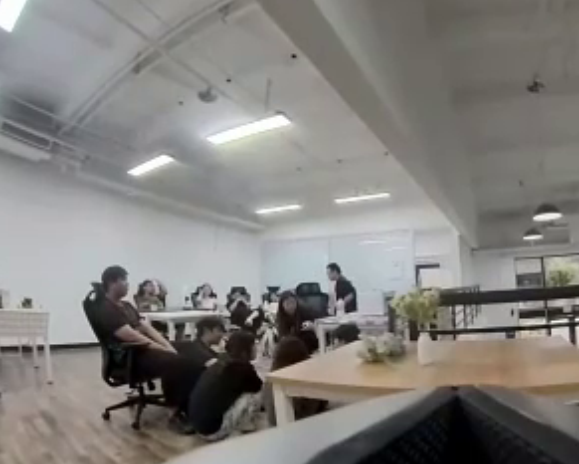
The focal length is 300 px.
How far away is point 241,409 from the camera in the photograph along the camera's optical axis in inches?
77.39

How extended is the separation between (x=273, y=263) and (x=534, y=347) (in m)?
7.042

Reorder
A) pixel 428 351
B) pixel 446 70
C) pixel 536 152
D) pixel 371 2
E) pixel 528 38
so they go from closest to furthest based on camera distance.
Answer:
pixel 428 351
pixel 371 2
pixel 528 38
pixel 446 70
pixel 536 152

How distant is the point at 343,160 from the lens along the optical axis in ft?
19.863

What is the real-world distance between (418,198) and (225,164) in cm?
421.3

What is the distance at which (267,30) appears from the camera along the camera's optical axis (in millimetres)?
3077

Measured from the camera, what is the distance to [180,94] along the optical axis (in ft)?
14.764

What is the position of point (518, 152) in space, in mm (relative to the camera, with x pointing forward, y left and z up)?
(4332, -4040, 1595)

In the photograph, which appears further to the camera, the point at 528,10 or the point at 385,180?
the point at 385,180

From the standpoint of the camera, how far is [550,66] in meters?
2.397

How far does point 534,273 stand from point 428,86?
5260 mm

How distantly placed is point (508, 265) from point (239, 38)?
6.506 meters

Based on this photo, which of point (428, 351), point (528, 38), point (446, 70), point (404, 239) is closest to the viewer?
point (428, 351)

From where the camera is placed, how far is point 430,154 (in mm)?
2665

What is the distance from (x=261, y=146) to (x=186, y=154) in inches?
64.50

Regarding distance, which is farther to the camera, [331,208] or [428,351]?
[331,208]

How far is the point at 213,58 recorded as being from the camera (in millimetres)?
3628

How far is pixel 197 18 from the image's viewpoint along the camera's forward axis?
2717 millimetres

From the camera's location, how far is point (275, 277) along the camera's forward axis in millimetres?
7804

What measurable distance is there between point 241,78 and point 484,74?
3.116 meters

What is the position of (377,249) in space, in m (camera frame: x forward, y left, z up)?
(6.387, -1.842, -0.389)

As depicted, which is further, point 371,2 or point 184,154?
point 184,154

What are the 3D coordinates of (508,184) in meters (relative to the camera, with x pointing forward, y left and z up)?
(5.317, -4.630, 1.144)
